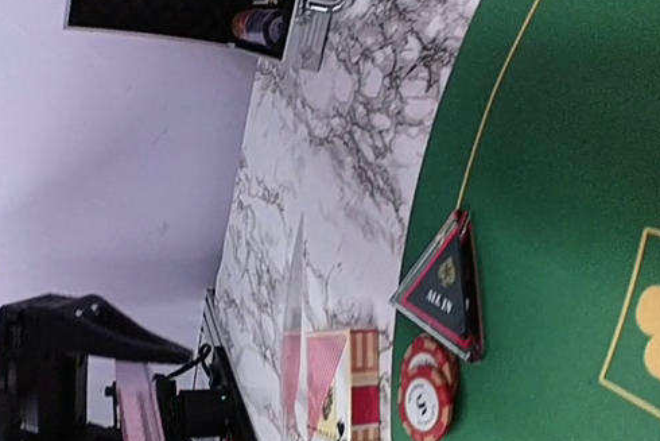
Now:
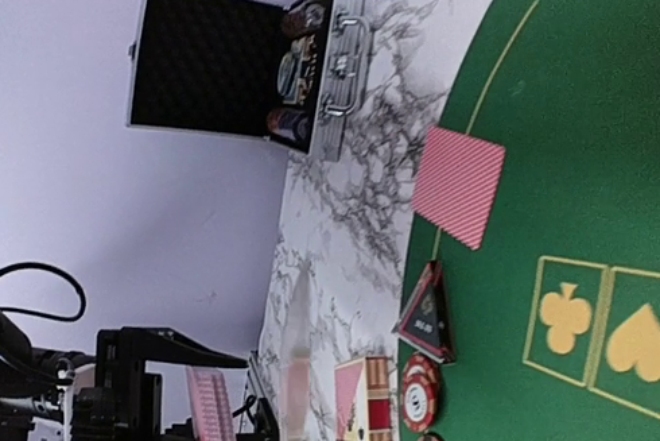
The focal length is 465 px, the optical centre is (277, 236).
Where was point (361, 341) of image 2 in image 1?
[342, 303]
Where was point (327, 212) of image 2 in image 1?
[302, 133]
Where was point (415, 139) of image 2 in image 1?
[432, 41]
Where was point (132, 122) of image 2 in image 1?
[71, 23]
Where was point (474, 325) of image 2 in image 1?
[519, 312]
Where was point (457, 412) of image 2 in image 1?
[481, 427]
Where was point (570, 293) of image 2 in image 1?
out of view
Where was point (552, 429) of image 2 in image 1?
out of view
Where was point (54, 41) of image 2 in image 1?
out of view
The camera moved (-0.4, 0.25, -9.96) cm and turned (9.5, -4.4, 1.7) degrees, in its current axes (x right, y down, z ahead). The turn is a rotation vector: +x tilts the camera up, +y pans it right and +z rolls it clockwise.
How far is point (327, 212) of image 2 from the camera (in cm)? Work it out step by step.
Same point in image 1: (302, 133)
Lens distortion: small
Corrected for the turn = (302, 133) rotated by (-9.5, 4.4, -1.7) degrees = (335, 210)
Shift in x = 335 − 327 = 8 px, too small to triangulate
Depth by eye ≈ 51.2 cm
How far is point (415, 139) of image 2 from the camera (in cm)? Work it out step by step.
Same point in image 1: (432, 41)
Lens distortion: too large to triangulate
Depth by eye ≈ 34.2 cm
